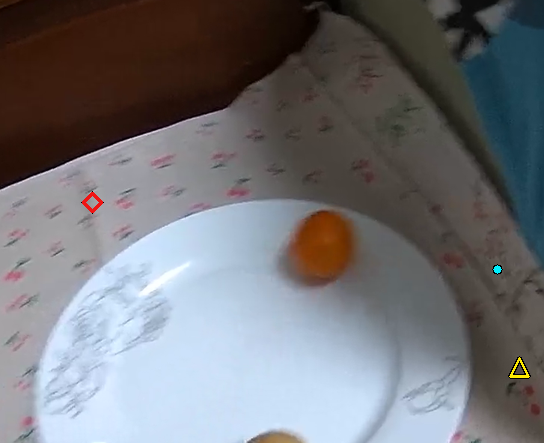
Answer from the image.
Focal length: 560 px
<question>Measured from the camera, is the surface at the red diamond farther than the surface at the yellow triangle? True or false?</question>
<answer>true</answer>
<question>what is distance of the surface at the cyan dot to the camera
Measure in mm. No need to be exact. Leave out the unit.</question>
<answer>223</answer>
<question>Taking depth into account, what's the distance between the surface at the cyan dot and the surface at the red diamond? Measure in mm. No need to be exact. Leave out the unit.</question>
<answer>268</answer>
